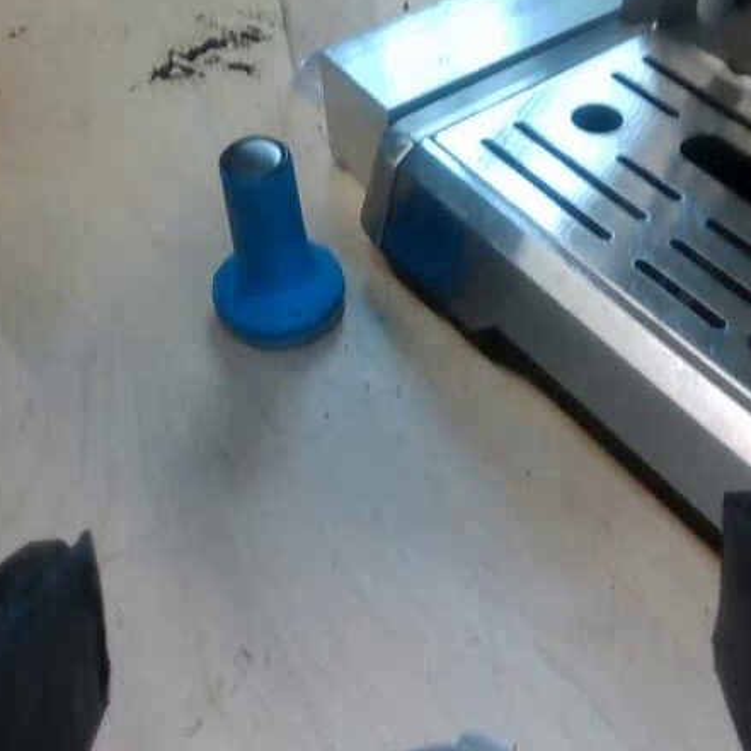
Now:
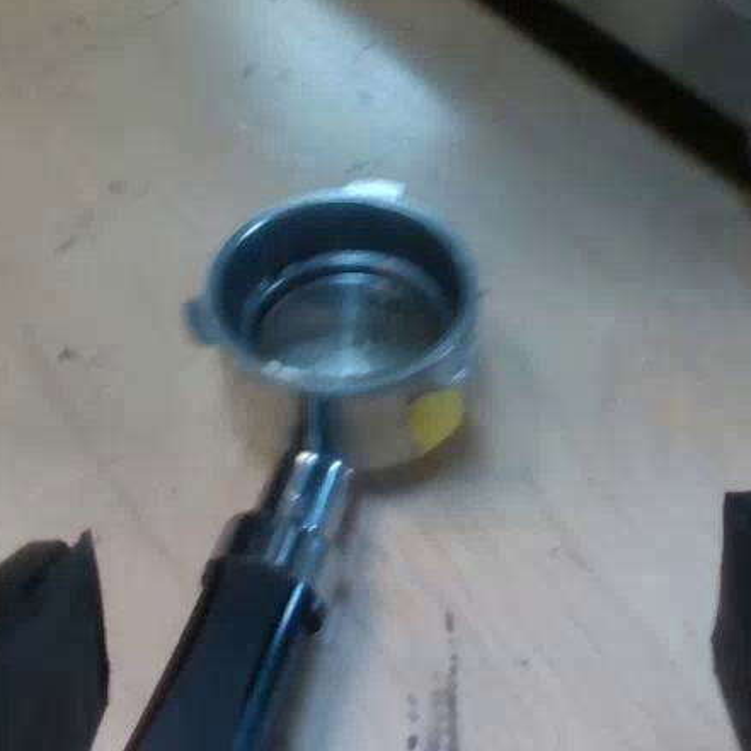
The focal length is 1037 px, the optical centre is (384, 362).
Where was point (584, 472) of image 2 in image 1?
out of view
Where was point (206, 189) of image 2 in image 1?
[323, 666]
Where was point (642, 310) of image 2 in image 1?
out of view
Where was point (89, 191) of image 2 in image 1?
[214, 663]
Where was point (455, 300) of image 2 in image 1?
out of view
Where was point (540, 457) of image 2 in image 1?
out of view
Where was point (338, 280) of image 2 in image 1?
out of view
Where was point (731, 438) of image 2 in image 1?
out of view
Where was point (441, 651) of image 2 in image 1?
out of view
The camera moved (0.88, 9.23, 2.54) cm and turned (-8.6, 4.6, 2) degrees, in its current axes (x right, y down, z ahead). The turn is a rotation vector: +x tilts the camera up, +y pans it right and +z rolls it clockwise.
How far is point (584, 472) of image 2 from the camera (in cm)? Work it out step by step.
Match in image 1: out of view, so can't triangulate
Estimated depth ≈ 24.0 cm
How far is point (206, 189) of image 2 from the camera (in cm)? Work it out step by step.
Match in image 1: (323, 666)
Lens distortion: small
Corrected for the turn = (323, 666) rotated by (8.6, -4.6, -2) degrees = (250, 508)
Parallax in y = 508 - 189 = 319 px
Pixels from centre = 508 - 362 = 146 px
Depth = (focal length × move down - pixels from centre × move ahead) / parallax = (1037 × 9.23 - 146 × 2.54) / 319 = (9571.51 - 370.84) / 319 = 9200.67 / 319 = 28.8 cm
